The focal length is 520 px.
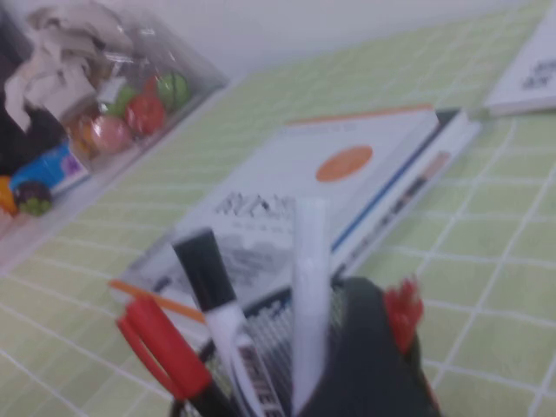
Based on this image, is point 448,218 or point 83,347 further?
point 83,347

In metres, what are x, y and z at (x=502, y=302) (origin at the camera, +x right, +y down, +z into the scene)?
(0.125, 0.048, 0.287)

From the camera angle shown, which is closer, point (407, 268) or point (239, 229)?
point (407, 268)

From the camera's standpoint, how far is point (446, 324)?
294mm

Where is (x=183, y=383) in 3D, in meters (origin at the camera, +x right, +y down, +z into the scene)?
(-0.031, 0.060, 0.185)

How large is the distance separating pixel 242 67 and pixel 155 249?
68.6 cm

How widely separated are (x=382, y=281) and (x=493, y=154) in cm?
14.5

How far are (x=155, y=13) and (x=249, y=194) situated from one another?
823 millimetres

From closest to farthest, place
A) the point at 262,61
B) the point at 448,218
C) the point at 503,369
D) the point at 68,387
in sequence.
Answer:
the point at 503,369
the point at 448,218
the point at 68,387
the point at 262,61

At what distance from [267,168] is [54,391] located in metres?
0.266

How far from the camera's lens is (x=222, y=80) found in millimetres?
1143

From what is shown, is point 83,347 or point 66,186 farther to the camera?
point 66,186

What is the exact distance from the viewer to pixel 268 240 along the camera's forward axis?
0.390 meters

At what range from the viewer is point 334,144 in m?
0.474

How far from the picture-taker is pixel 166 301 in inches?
15.36

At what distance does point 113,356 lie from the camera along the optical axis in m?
0.432

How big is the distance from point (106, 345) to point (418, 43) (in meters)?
0.535

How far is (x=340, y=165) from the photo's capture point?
0.434m

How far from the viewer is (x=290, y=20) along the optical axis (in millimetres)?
916

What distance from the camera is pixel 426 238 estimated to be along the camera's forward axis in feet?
1.191

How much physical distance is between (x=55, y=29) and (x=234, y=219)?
904mm

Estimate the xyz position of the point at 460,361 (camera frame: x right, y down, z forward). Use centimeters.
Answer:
(9.7, 7.5, 26.9)

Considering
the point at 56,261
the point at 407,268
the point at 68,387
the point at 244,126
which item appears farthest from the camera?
the point at 244,126
